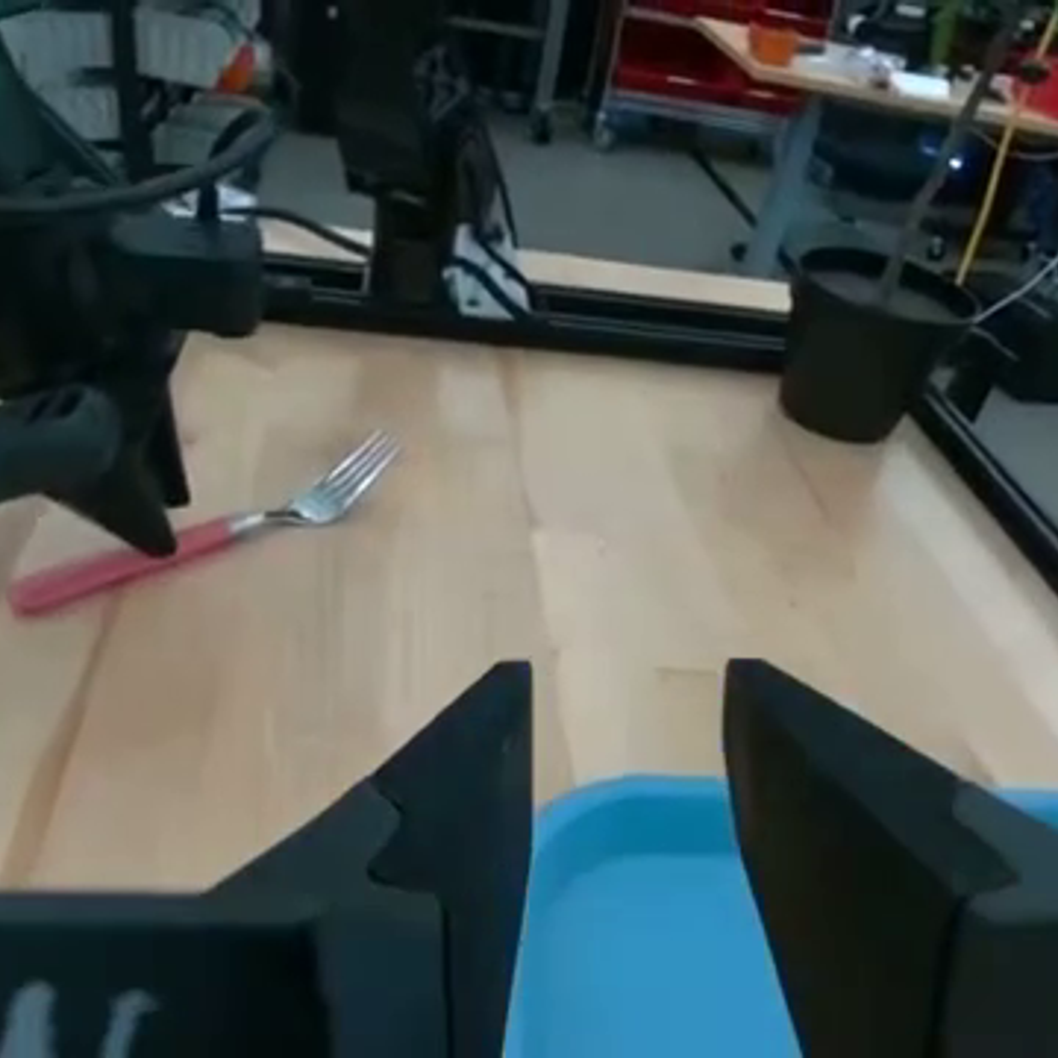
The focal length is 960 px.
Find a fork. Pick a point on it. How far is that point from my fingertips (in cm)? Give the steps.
Where the fingertips would meet: pixel (624, 701), depth ≈ 10.9 cm
Fork: pixel (48, 589), depth ≈ 39.1 cm
Forward = object depth - fingertip depth = 39.1 - 10.9 = 28.2 cm
Right of the fingertips ≈ -21.0 cm
Down from the fingertips ≈ 0.2 cm
Total distance = √(forward² + right² + down²) = √(28.2² + (-21.0)² + 0.2²) = 35.2 cm
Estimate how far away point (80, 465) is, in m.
0.30
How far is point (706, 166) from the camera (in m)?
4.09
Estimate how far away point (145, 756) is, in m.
0.34
